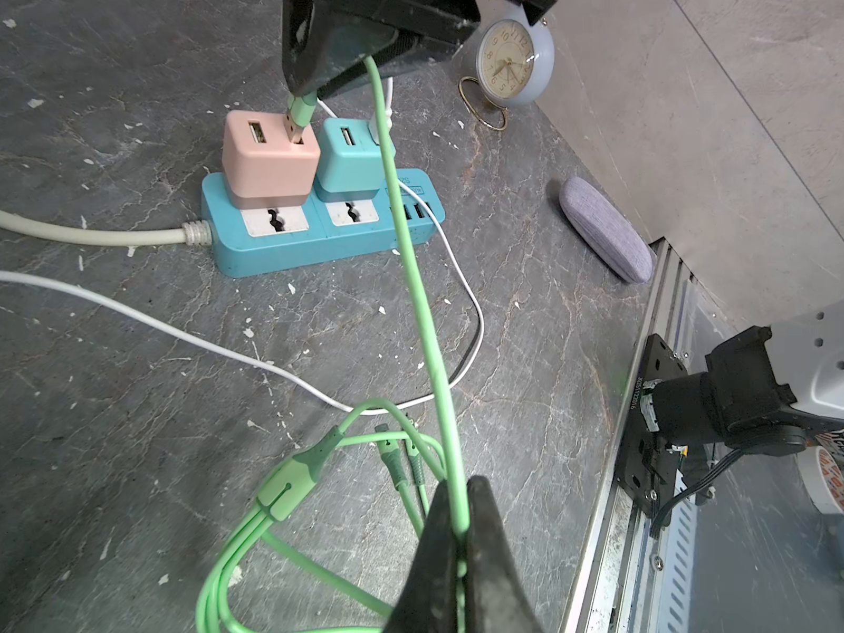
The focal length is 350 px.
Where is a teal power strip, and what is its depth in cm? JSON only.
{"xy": [265, 240], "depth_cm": 20.5}
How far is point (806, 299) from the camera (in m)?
0.541
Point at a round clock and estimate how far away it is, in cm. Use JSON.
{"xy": [514, 60], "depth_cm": 39.1}
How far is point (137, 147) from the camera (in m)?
0.213
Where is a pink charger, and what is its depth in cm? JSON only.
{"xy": [268, 165], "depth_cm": 18.3}
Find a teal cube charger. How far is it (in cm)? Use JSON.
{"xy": [349, 172], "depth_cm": 21.5}
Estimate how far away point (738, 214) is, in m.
0.529
